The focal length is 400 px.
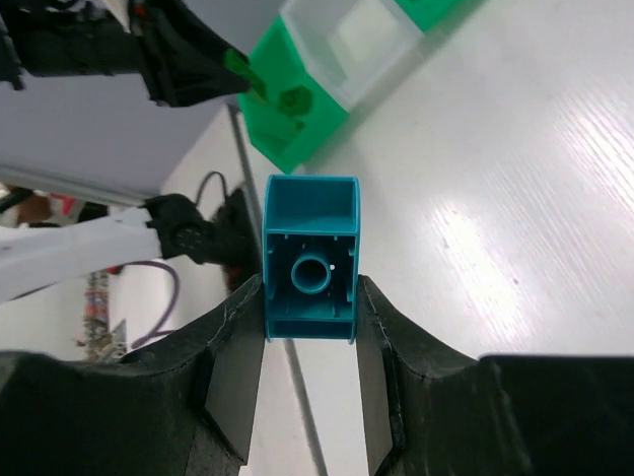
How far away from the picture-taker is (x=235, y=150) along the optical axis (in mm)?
700

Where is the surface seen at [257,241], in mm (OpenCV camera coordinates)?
(-90, 5, 606)

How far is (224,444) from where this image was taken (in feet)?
0.279

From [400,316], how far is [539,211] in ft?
0.942

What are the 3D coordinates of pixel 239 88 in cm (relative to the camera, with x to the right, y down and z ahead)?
(-8.3, -16.0, 42.6)

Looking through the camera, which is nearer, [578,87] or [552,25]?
[578,87]

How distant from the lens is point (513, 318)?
1.083ft

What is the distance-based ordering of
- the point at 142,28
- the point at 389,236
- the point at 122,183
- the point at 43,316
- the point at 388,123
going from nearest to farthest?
the point at 142,28, the point at 389,236, the point at 388,123, the point at 122,183, the point at 43,316

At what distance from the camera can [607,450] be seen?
0.029m

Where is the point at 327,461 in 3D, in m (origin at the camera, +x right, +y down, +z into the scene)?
(0.011, 0.250, 0.445)

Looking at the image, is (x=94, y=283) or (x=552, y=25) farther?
(x=94, y=283)

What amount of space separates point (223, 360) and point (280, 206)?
6.9 centimetres

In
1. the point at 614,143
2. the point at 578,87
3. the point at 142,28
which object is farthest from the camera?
the point at 142,28

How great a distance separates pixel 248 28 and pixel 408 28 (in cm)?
33.1

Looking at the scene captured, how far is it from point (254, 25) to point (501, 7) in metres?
0.402

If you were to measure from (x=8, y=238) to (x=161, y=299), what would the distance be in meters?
0.374

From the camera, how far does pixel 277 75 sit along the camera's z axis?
23.77 inches

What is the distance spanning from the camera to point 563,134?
0.327 meters

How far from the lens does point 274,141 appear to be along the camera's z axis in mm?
551

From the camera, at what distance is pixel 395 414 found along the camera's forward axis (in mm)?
55

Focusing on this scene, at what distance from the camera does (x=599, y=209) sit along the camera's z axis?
29.9cm

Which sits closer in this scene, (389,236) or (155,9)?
(155,9)

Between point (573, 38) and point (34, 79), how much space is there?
736 millimetres
